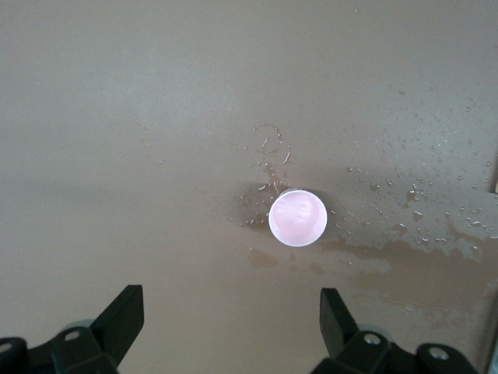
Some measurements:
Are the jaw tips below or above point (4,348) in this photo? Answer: In the photo, the jaw tips are above point (4,348).
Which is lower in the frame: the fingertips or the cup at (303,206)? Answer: In the frame, the fingertips appear lower than the cup at (303,206).
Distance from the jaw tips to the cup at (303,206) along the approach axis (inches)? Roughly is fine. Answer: In the pointing direction, the distance still to close between the jaws and the cup at (303,206) is 12 inches.
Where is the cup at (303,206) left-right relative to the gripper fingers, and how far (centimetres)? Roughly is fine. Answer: Taken left-right from the claw, the cup at (303,206) is located 9 centimetres right.
